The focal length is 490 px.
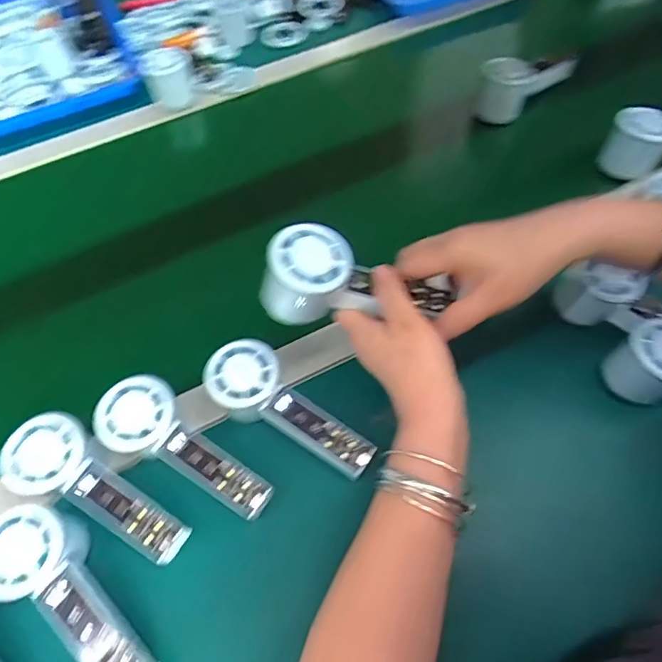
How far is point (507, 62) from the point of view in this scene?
605 millimetres

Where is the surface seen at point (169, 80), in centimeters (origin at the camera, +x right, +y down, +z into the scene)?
(-21.3, -32.9, 64.7)

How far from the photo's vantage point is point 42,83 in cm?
68.2

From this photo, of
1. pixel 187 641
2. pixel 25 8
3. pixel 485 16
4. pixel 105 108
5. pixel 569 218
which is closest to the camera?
pixel 569 218

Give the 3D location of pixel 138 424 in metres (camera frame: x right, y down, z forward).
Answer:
(-0.151, 0.073, 0.389)

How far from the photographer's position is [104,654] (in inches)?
13.19

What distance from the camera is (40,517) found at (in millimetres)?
356

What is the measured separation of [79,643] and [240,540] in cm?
12.7

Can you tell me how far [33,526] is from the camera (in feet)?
1.157

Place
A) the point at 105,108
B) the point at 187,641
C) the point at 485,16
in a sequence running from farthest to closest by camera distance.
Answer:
the point at 485,16, the point at 105,108, the point at 187,641

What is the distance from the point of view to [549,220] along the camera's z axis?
33.2 centimetres

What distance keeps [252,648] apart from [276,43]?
75.7 cm

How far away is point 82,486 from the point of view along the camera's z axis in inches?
14.90

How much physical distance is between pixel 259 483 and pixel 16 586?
6.87 inches

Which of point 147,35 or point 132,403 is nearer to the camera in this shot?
point 132,403

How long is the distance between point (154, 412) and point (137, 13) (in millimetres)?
725

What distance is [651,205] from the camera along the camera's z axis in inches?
13.45

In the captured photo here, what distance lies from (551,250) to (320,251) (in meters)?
0.158

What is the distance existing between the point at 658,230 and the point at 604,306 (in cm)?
12.5

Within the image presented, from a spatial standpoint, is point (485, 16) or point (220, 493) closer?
point (220, 493)

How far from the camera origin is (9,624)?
0.368 meters

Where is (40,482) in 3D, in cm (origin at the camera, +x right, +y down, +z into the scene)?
(-21.7, 11.4, 37.1)

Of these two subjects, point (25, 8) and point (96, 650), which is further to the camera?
point (25, 8)
